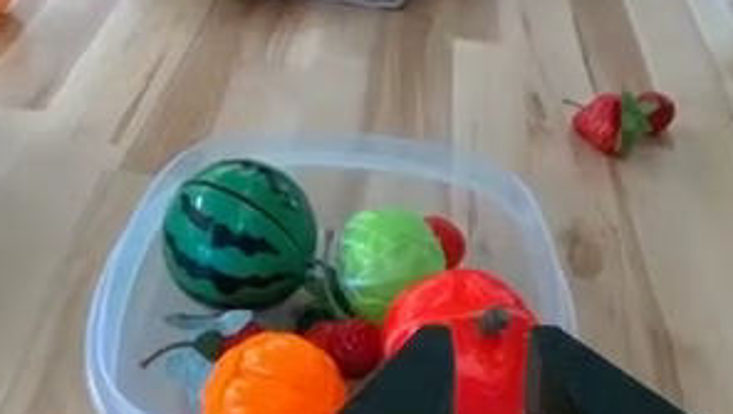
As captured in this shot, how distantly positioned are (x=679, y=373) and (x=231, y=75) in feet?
1.026

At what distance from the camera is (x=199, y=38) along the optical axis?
1.749 feet

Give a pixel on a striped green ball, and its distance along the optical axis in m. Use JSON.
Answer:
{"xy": [238, 239], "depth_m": 0.310}

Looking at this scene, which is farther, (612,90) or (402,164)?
(612,90)

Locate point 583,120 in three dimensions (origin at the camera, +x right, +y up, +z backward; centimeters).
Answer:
(12.8, 5.1, -46.6)

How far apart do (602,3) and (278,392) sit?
470 millimetres

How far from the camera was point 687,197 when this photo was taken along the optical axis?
43.3 centimetres

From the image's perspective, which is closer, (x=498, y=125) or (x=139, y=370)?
(x=139, y=370)

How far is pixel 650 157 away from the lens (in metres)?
0.461

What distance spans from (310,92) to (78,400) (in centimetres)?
24.1

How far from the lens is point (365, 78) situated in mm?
510

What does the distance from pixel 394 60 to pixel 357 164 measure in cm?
12.5

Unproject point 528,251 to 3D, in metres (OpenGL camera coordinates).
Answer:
(0.080, -0.022, -0.387)

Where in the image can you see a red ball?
(469, 325)

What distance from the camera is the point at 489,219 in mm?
406

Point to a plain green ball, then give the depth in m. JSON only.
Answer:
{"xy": [392, 259], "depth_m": 0.308}

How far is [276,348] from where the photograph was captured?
0.269 metres

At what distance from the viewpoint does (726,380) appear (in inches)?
13.21

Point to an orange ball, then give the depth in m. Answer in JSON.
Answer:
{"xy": [273, 390], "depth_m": 0.258}

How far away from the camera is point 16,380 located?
320mm

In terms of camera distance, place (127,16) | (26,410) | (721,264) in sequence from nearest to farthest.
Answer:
(26,410) < (721,264) < (127,16)
